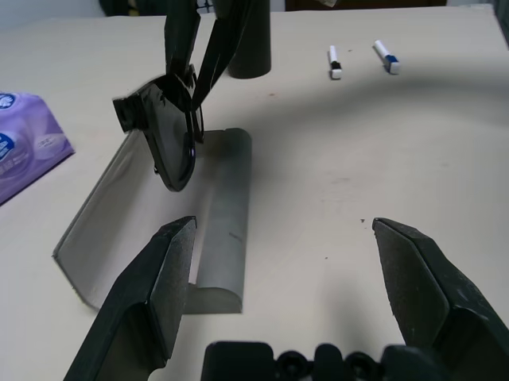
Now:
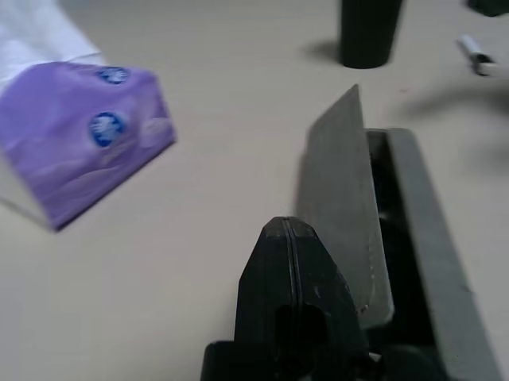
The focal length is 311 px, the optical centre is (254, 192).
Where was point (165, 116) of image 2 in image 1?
[60, 131]
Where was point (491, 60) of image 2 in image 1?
[341, 66]
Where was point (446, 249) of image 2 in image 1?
[231, 211]
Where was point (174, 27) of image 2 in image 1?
[96, 46]
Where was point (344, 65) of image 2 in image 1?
[235, 77]
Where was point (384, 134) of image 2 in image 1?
[222, 133]
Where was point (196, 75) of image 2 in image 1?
[106, 92]
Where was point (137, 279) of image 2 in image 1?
[20, 263]
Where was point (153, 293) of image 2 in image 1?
[31, 270]
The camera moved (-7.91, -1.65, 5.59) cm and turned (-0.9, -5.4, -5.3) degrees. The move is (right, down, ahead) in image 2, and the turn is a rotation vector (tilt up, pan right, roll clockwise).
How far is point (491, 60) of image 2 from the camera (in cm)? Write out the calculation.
Match in image 1: (341, 66)
Lens distortion: small
Corrected for the turn = (341, 66) rotated by (0.9, 5.4, 5.3) degrees = (386, 66)
Parallax in x = 386 - 491 = -105 px
Pixels from centre = 386 - 254 = 132 px
Depth = (focal length × move right - pixels from centre × move ahead) / parallax = (311 × (-7.91) - 132 × 5.59) / (-105) = (-2460.01 - 737.88) / (-105) = -3197.89 / (-105) = 30.5 cm
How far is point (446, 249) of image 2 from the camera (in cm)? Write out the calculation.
Match in image 1: (231, 211)
Lens distortion: small
Corrected for the turn = (231, 211) rotated by (0.9, 5.4, 5.3) degrees = (259, 205)
Parallax in x = 259 - 446 = -187 px
Pixels from centre = 259 - 254 = 5 px
Depth = (focal length × move right - pixels from centre × move ahead) / parallax = (311 × (-7.91) - 5 × 5.59) / (-187) = (-2460.01 - 27.95) / (-187) = -2487.96 / (-187) = 13.3 cm
